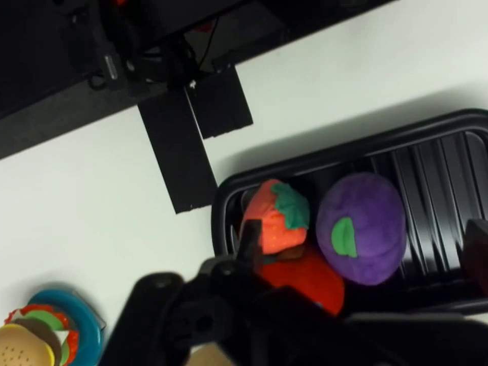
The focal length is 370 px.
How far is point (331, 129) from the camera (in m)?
0.310
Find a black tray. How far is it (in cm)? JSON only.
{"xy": [456, 159], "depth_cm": 29.0}
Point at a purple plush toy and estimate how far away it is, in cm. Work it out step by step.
Pixel: (361, 215)
Edge pixels: (359, 173), (362, 283)
Apparent size = sqrt((362 - 359)**2 + (283 - 173)**2) = 110 px
True size ~ 7.8 cm
Distance from the camera = focal length * true size / apparent size = 370 * 7.8 / 110 = 26.2 cm
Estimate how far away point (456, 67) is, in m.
0.281
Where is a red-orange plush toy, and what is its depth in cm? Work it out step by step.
Pixel: (277, 207)
Edge pixels: (251, 199), (303, 241)
Apparent size = sqrt((303 - 251)**2 + (241 - 199)**2) = 67 px
True size ~ 5.1 cm
Distance from the camera = focal length * true size / apparent size = 370 * 5.1 / 67 = 28.2 cm
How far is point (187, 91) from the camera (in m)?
0.329
